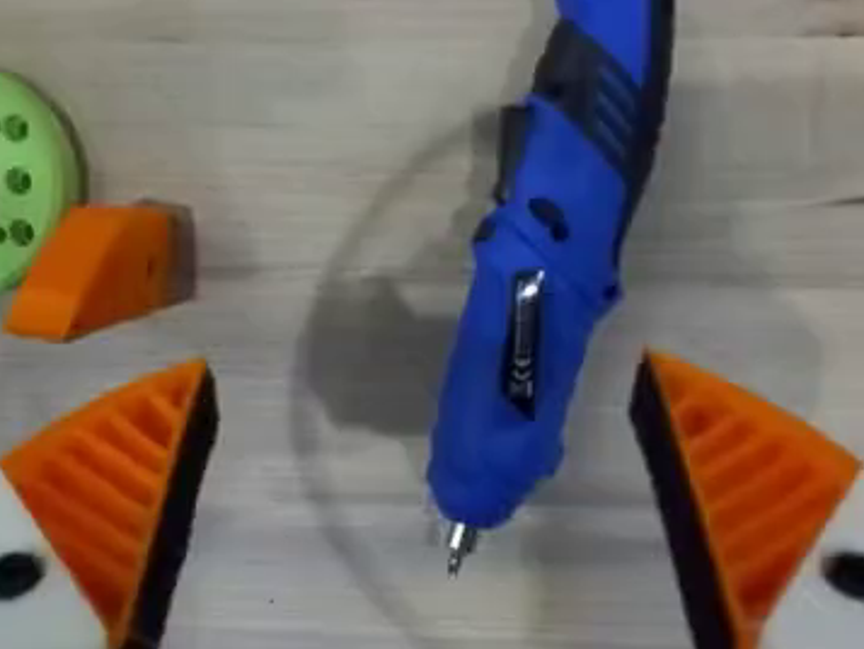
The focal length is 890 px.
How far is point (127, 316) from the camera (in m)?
0.304
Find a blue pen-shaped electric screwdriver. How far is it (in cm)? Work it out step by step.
Position in the image: (548, 257)
Opposite edges: (473, 247), (619, 283)
Span in the image = √((619 − 473)² + (283 − 247)²) = 150 px
Physical span ≈ 5.2 cm
Distance from the camera = focal length × physical span / span in the image = 890 × 5.2 / 150 = 30.9 cm
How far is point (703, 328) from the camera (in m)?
0.341
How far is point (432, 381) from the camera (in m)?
0.351
